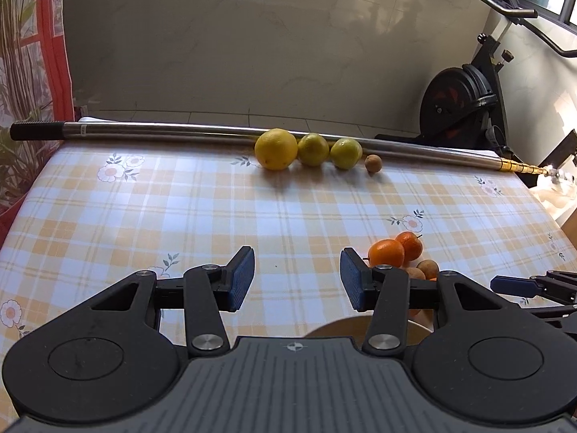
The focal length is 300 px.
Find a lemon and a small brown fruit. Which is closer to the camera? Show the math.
Lemon: at (275, 148), depth: about 38.3 cm
Small brown fruit: at (373, 162), depth: about 44.2 cm
Depths: 38.3 < 44.2
Closer to the camera: lemon
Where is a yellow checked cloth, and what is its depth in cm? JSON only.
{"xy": [106, 211], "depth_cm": 29.5}
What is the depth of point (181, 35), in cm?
116.5
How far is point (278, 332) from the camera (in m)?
0.241
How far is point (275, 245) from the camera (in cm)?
31.6
